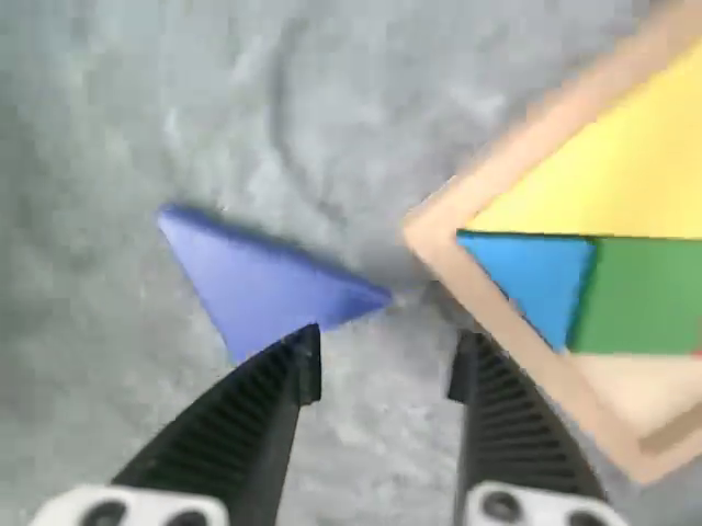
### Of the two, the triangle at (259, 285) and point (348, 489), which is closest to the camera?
The triangle at (259, 285).

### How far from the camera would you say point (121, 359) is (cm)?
15.2 centimeters.

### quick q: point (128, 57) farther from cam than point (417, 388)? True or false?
False.

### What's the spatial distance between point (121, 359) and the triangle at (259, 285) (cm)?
5.2 centimeters.

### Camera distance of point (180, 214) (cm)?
13.2 centimeters.

